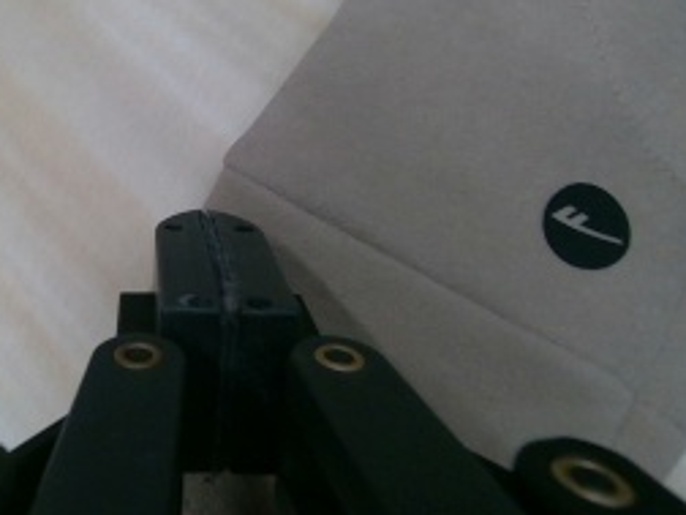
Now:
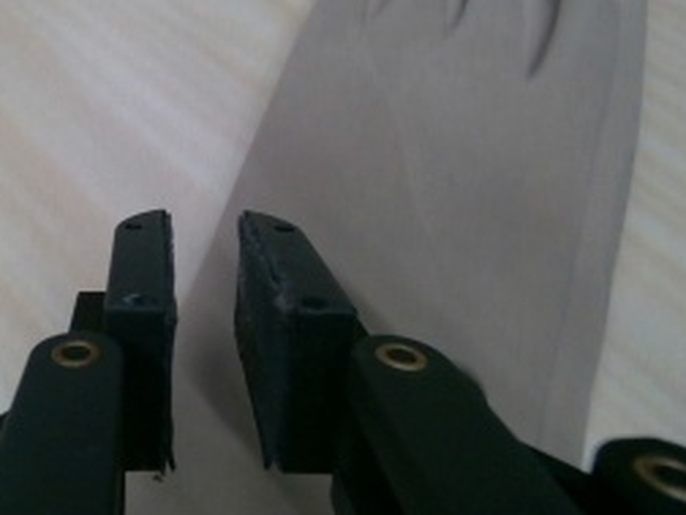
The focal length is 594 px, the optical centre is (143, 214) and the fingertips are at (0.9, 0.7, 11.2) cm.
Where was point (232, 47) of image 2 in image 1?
out of view
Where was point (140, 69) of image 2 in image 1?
[159, 0]
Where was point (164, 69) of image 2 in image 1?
out of view
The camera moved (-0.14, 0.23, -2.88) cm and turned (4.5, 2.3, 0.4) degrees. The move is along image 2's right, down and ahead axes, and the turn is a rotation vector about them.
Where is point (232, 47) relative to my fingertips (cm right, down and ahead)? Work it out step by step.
Match in image 1: out of view, so can't triangulate
Depth ≈ 17.1 cm
Right of the camera = (x - centre x) × depth / focal length = (232 - 143) × 17.1 / 594 = 2.6 cm
Down from the camera = (y - centre y) × depth / focal length = (47 - 214) × 17.1 / 594 = -4.8 cm
Offset = (right, down, depth) - fingertips = (2.6, -4.8, 17.1) - (0.9, 0.7, 11.2) = (1.7, -5.5, 5.9) cm
Is that point where the fingertips would close? no
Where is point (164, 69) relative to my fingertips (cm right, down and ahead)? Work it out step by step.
Match in image 1: out of view, so can't triangulate
Depth ≈ 16.9 cm
Right of the camera = (x - centre x) × depth / focal length = (164 - 143) × 16.9 / 594 = 0.6 cm
Down from the camera = (y - centre y) × depth / focal length = (69 - 214) × 16.9 / 594 = -4.1 cm
Offset = (right, down, depth) - fingertips = (0.6, -4.1, 16.9) - (0.9, 0.7, 11.2) = (-0.3, -4.8, 5.7) cm
Is that point where the fingertips would close? no
